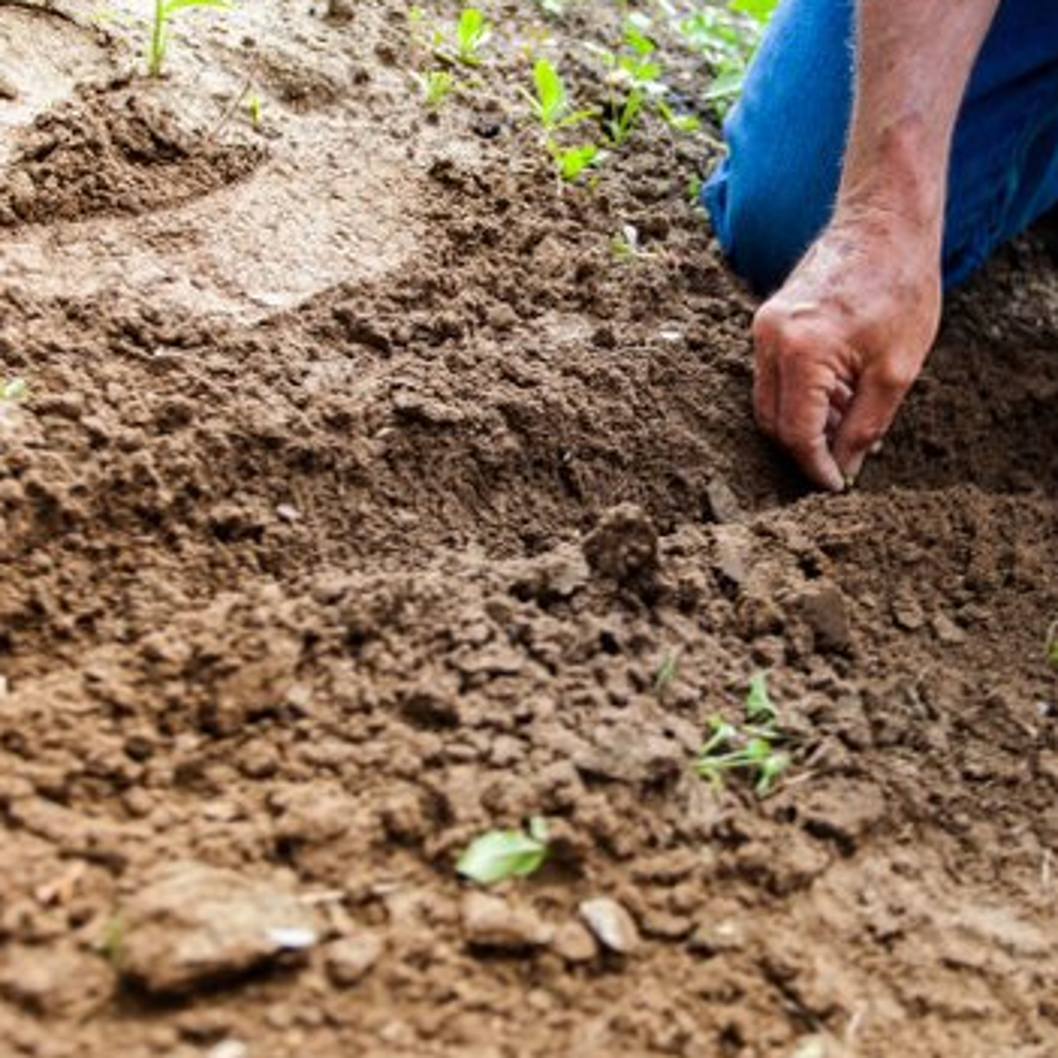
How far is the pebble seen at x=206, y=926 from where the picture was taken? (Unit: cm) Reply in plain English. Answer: Looking through the camera, the pebble seen at x=206, y=926 is about 95.4 centimetres away.
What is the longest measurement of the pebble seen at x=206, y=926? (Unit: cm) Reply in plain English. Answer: From one end to the other, the pebble seen at x=206, y=926 is roughly 9.0 centimetres.
